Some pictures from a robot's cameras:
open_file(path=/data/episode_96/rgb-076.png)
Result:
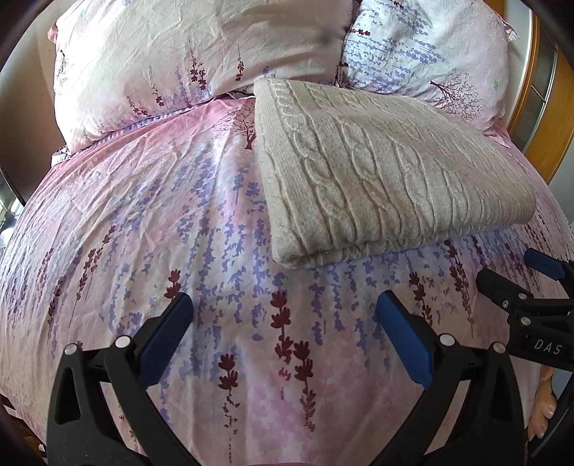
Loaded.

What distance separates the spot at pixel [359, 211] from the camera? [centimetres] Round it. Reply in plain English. Looking through the camera, the spot at pixel [359, 211] is about 11cm away.
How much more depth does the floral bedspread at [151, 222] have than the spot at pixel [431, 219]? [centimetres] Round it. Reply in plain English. The floral bedspread at [151, 222] is more remote from the camera than the spot at pixel [431, 219] by 4cm.
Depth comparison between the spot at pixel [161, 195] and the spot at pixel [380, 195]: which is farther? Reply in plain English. Between the spot at pixel [161, 195] and the spot at pixel [380, 195], the more distant from the lens is the spot at pixel [161, 195].
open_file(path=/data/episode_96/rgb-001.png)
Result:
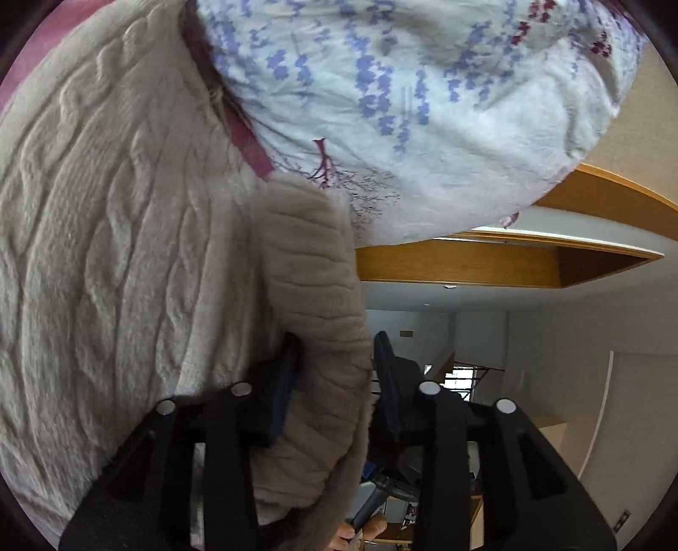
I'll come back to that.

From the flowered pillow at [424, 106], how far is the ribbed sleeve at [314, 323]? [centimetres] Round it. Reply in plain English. The straight-line distance between the flowered pillow at [424, 106] and the ribbed sleeve at [314, 323] is 13cm.
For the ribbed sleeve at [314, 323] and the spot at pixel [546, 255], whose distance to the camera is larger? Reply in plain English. In this photo, of the ribbed sleeve at [314, 323] and the spot at pixel [546, 255], the more distant one is the spot at pixel [546, 255].
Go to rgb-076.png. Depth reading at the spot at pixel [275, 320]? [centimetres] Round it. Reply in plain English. In camera coordinates, the spot at pixel [275, 320] has a depth of 10cm.
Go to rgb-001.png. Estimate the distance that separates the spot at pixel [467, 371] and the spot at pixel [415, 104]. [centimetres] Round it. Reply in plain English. The distance of the spot at pixel [467, 371] from the spot at pixel [415, 104] is about 518cm.
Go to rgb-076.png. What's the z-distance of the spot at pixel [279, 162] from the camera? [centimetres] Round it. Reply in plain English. Seen from the camera, the spot at pixel [279, 162] lies at a depth of 12cm.
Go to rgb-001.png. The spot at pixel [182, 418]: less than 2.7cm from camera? No.
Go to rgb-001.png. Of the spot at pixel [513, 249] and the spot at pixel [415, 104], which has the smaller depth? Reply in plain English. Between the spot at pixel [513, 249] and the spot at pixel [415, 104], the one more in the foreground is the spot at pixel [415, 104].
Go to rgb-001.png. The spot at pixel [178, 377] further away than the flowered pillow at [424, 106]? No.
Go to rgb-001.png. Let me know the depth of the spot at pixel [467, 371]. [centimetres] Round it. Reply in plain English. As far as I can tell, the spot at pixel [467, 371] is 428cm from the camera.
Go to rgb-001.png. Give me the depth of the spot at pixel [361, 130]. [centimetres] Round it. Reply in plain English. From the lens, the spot at pixel [361, 130] is about 14cm away.
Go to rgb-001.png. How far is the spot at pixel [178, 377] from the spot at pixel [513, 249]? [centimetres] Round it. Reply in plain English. The actual distance between the spot at pixel [178, 377] and the spot at pixel [513, 249] is close to 188cm.
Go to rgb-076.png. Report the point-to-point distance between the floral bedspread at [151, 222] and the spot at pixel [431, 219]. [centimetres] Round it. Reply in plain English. The actual distance between the floral bedspread at [151, 222] and the spot at pixel [431, 219] is close to 19cm.
